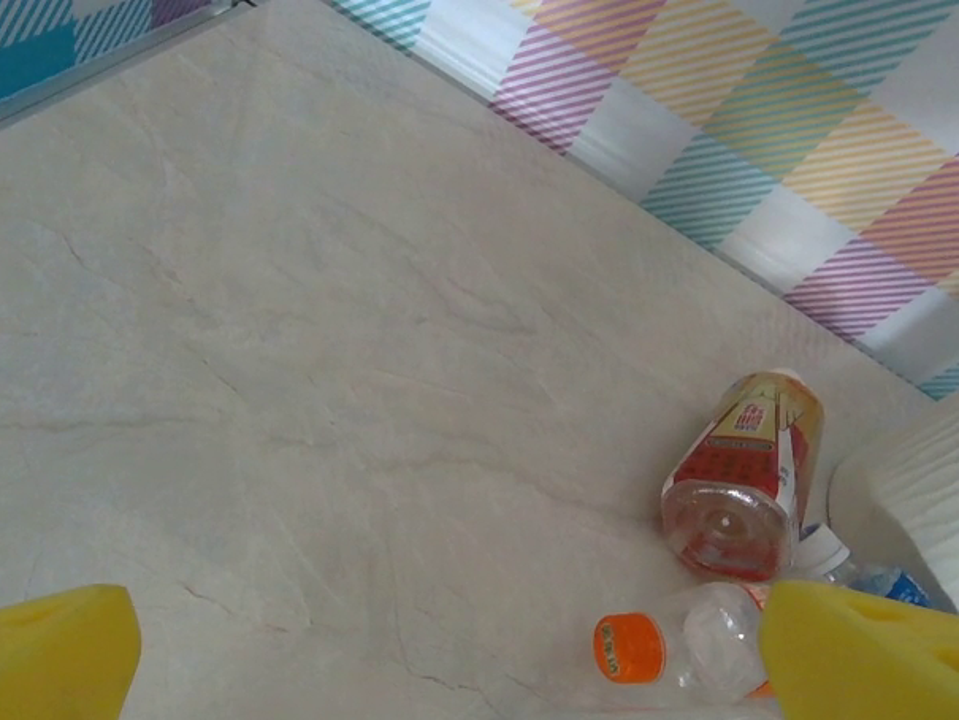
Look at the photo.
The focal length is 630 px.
As a diptych made by cutting this image in two, which panel omits the red-labelled bottle at (742,476), left or right?
left
Would the red-labelled bottle at (742,476) be cut away before the middle if you cropped the photo bit by bit from its left side?
no
If I push the bin at (912,494) from its right side, will it move away from the centre or toward the centre of the photo?
toward the centre
If this photo were flipped top-to-bottom, on which side would the bin at (912,494) appear, left or right?
right
